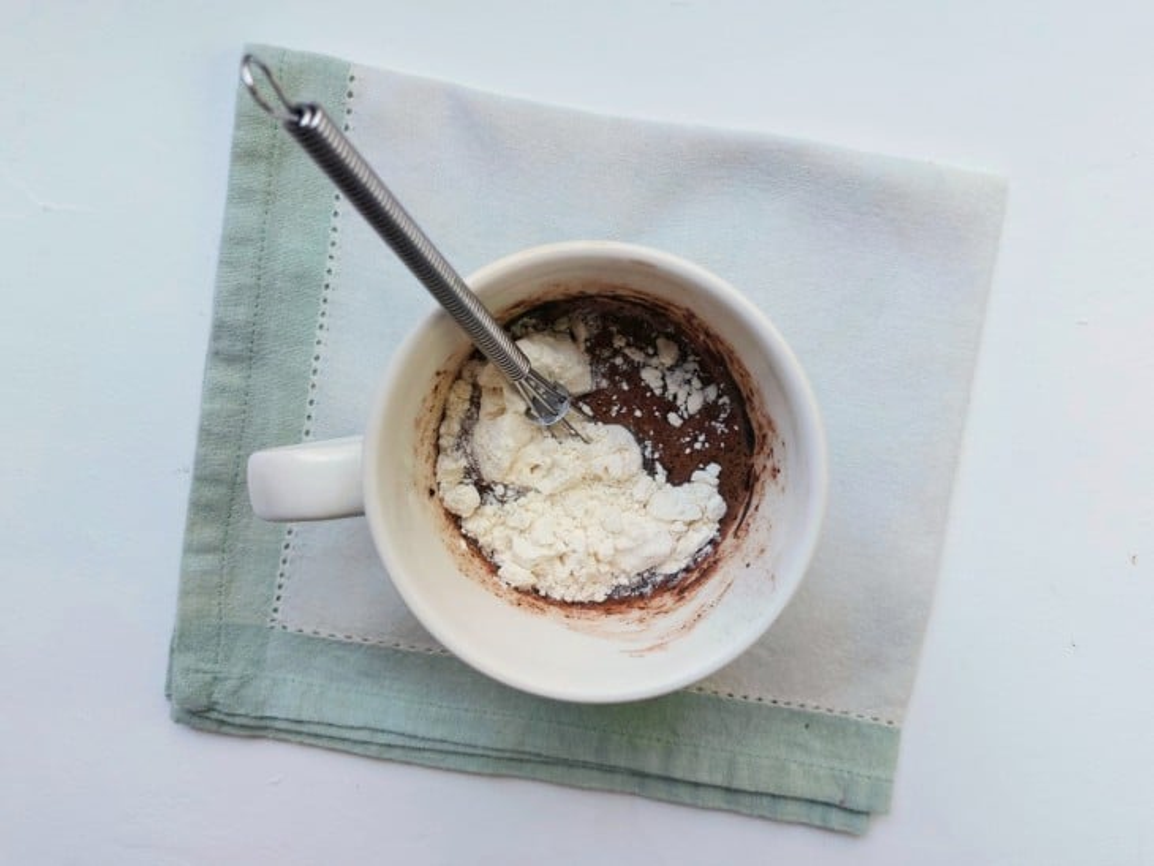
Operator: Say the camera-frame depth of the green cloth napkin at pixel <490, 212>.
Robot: 0.342 m
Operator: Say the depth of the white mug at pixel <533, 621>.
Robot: 0.321 m
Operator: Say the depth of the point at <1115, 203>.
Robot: 0.351 m
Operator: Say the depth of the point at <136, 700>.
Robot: 0.359 m
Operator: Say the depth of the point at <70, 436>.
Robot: 0.355 m
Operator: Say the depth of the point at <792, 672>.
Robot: 0.347 m
